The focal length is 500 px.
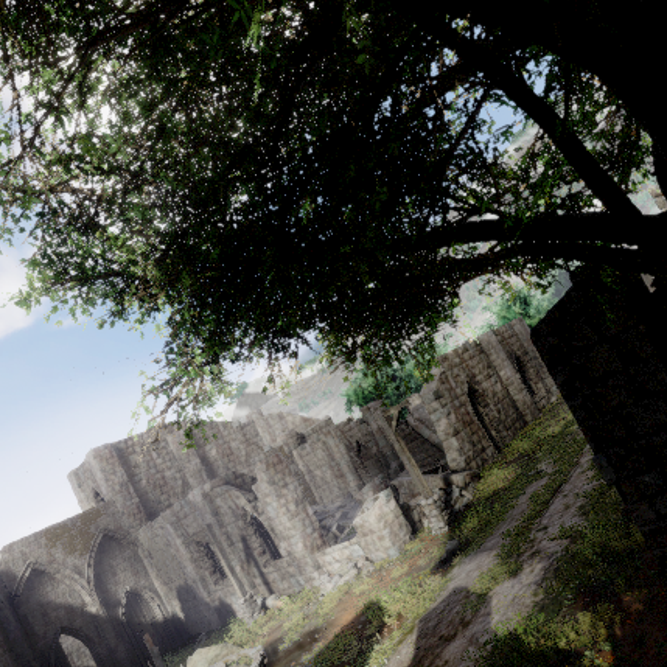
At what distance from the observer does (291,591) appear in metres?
21.6

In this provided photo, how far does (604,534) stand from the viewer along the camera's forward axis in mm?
9765

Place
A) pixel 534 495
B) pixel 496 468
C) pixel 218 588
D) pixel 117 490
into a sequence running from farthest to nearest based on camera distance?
pixel 117 490 → pixel 218 588 → pixel 496 468 → pixel 534 495

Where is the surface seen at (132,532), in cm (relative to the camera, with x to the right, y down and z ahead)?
(-1251, 1265, 3062)

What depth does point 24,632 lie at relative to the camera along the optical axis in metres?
24.5

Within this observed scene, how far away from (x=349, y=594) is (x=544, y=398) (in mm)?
19870

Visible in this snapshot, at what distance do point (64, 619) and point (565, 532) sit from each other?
89.8 feet

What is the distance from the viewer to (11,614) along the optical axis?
2435cm

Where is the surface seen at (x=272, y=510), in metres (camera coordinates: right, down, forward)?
(-2.57, 7.74, 20.81)

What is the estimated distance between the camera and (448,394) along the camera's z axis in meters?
24.0

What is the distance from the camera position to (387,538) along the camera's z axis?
16.8 metres

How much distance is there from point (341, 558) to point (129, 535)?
17.7 meters

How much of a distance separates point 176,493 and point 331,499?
11625 mm

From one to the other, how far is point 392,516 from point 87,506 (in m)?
26.0

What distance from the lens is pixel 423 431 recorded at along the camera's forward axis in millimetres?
32062

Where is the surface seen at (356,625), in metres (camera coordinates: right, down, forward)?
(0.65, 8.06, 12.77)

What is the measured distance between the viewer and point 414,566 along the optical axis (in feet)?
48.5

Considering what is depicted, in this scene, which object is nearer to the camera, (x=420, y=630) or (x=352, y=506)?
(x=420, y=630)

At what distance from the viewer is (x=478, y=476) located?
21096 millimetres

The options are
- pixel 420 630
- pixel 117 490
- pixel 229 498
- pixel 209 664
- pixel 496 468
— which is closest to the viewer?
pixel 420 630

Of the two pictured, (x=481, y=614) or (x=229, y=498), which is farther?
(x=229, y=498)

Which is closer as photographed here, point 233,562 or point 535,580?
point 535,580

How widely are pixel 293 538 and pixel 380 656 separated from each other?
1059cm
